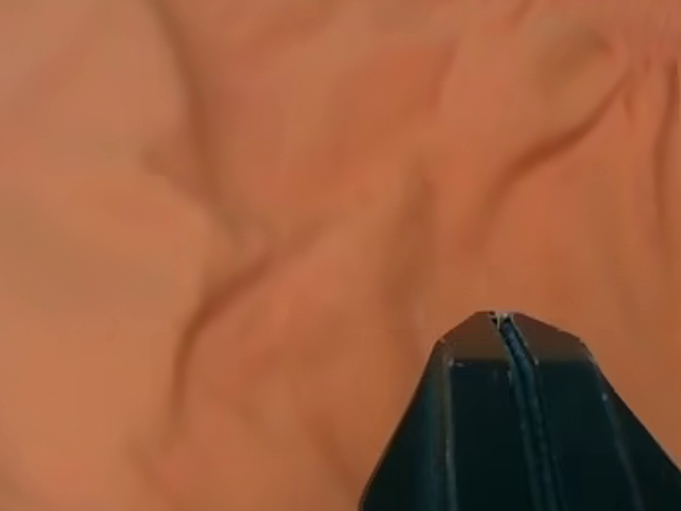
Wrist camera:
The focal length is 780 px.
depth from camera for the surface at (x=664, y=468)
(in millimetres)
Around 64 millimetres.
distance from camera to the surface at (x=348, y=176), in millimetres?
Approximately 198 millimetres.
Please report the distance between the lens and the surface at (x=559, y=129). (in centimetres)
Somewhere near 20.9 centimetres.
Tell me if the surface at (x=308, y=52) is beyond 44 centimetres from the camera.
no
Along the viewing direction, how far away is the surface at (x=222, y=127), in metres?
That's 0.217 metres.
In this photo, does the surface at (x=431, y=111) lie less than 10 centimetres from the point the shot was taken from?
no
